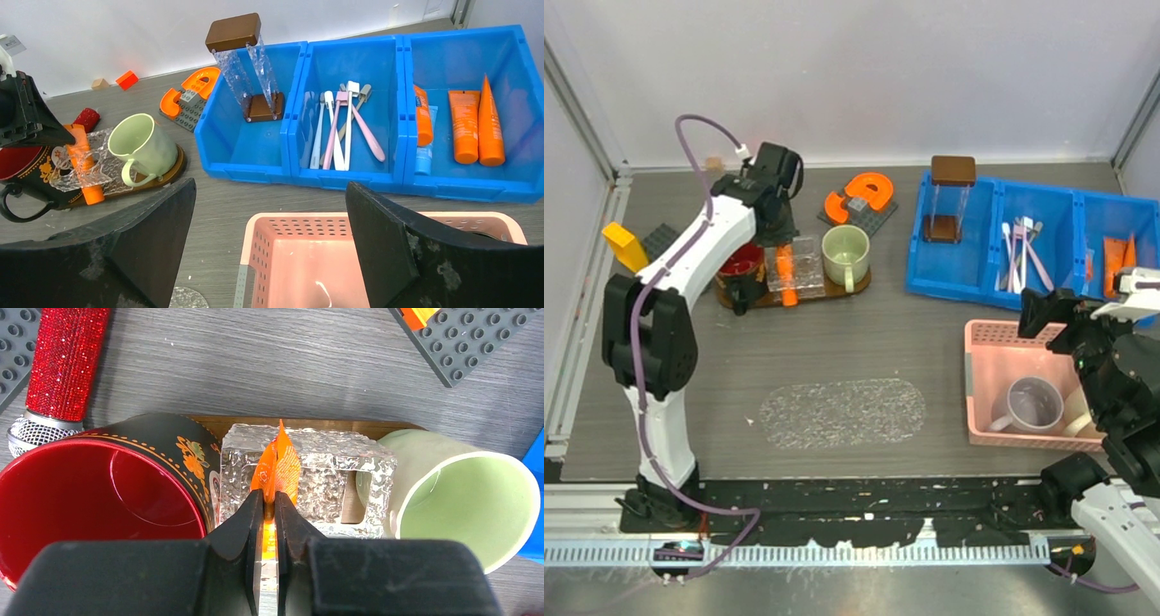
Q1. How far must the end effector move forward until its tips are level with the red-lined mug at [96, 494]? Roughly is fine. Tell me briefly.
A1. I'd say 3 cm.

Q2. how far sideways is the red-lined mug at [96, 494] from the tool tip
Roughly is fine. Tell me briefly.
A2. Roughly 13 cm left.

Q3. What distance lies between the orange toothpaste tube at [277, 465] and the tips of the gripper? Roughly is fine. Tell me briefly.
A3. 2 cm in a straight line.

